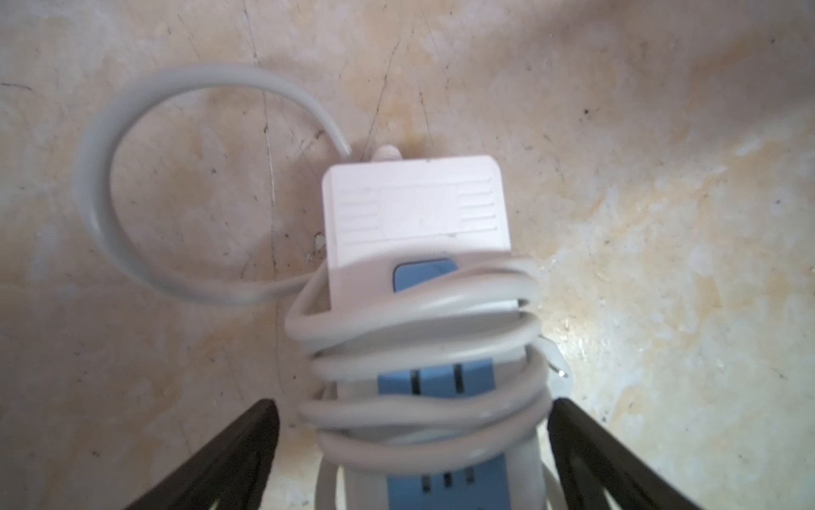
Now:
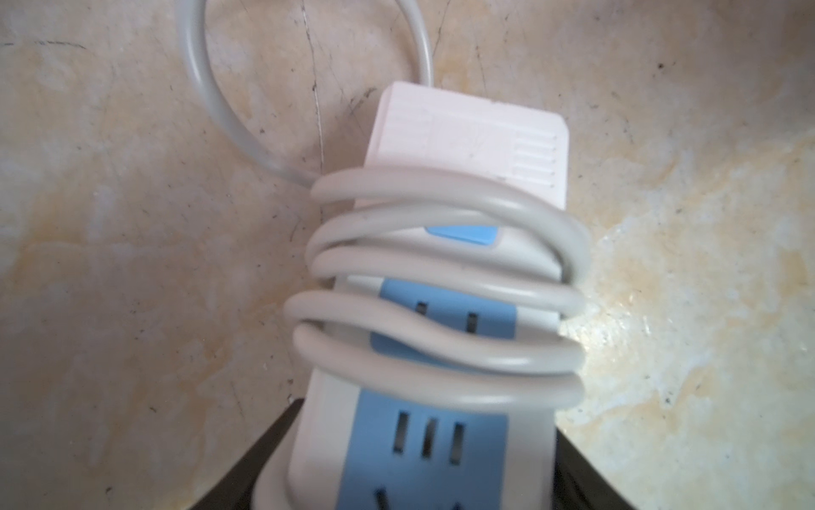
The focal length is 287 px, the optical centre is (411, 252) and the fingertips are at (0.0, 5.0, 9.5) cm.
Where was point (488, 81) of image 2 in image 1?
[432, 125]
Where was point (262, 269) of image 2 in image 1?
[213, 306]
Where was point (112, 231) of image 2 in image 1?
[56, 272]
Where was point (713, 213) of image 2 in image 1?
[637, 243]
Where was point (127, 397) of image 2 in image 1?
[68, 442]
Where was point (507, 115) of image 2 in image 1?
[444, 170]
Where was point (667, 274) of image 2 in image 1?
[598, 300]
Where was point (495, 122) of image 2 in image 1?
[435, 180]
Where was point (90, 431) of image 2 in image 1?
[26, 480]
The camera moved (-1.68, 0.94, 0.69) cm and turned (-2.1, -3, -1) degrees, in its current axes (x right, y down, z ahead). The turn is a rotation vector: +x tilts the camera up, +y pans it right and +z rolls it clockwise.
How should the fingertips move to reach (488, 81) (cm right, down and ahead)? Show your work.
Match in image 1: (432, 125)
Lens distortion: small
Without the rotation = (432, 125) rotated by (2.1, 3, 1) degrees = (450, 112)
Shift in x = 450 - 488 = -38 px
Pixels from centre = 450 - 411 = 39 px
Depth = (focal length × move right - pixels from centre × move ahead) / shift = (287 × (-1.68) - 39 × 0.69) / (-38) = (-482.16 - 26.91) / (-38) = -509.07 / (-38) = 13.4 cm
Right of the camera ≈ 3.6 cm
Down from the camera ≈ -7.5 cm
From the fingertips = (right, down, depth) - fingertips = (3.6, -7.5, 13.4) - (0.0, 5.0, 9.5) = (3.6, -12.5, 3.9) cm
Is that point where the fingertips would close? no
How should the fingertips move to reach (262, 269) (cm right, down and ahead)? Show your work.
Match in image 1: (213, 306)
Lens distortion: small
Without the rotation = (213, 306) rotated by (2.1, 3, 1) degrees = (235, 290)
Shift in x = 235 - 262 = -27 px
Pixels from centre = 235 - 411 = -176 px
Depth = (focal length × move right - pixels from centre × move ahead) / shift = (287 × (-1.68) - (-176) × 0.69) / (-27) = (-482.16 - (-121.44)) / (-27) = -360.72 / (-27) = 13.4 cm
Right of the camera = (x - centre x) × depth / focal length = (262 - 411) × 13.4 / 287 = -7.0 cm
Down from the camera = (y - centre y) × depth / focal length = (269 - 252) × 13.4 / 287 = 0.8 cm
From the fingertips = (right, down, depth) - fingertips = (-7.0, 0.8, 13.4) - (0.0, 5.0, 9.5) = (-7.0, -4.2, 3.9) cm
Is that point where the fingertips would close? no
